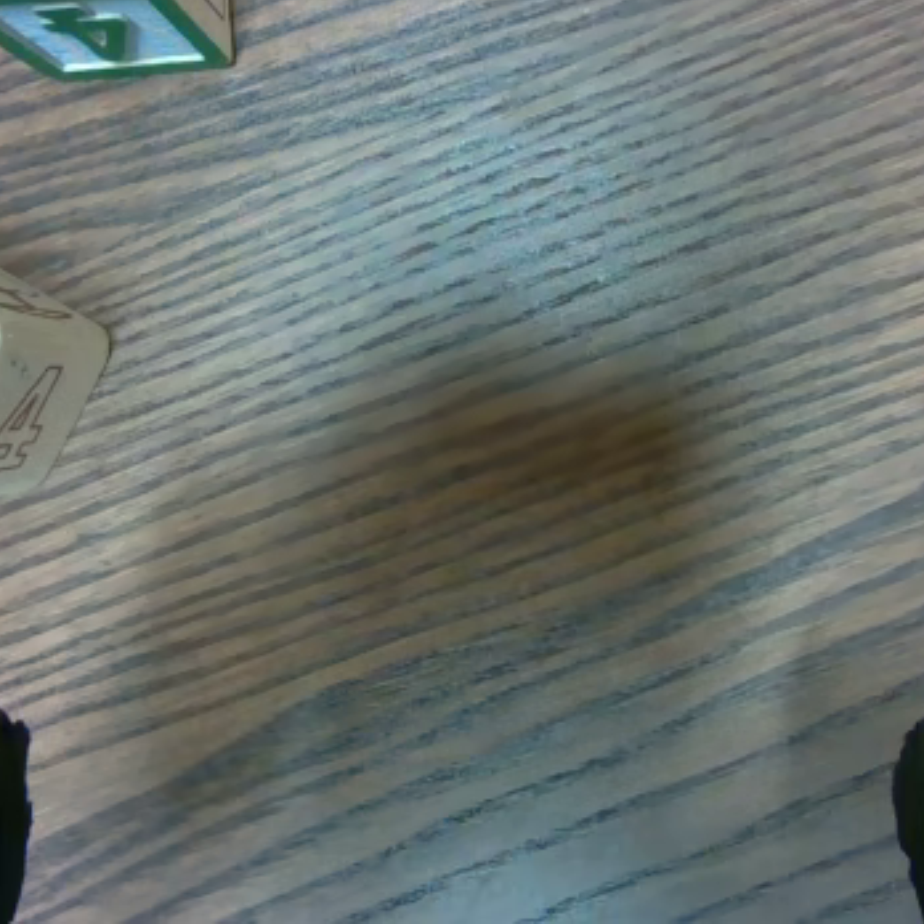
Counting only the direction the gripper points, the cream cube at pixel (94, 22) is ahead of the jaw tips by 5.8 cm.
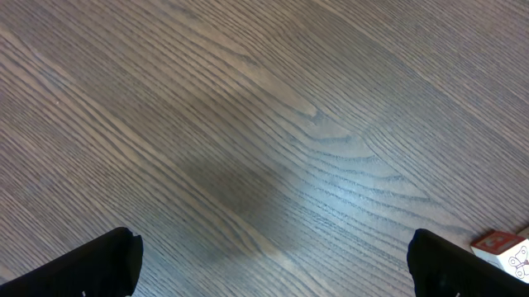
Counting only the direction the gripper points, the cube at pixel (502, 247) is ahead of the jaw tips by 9.5 cm.
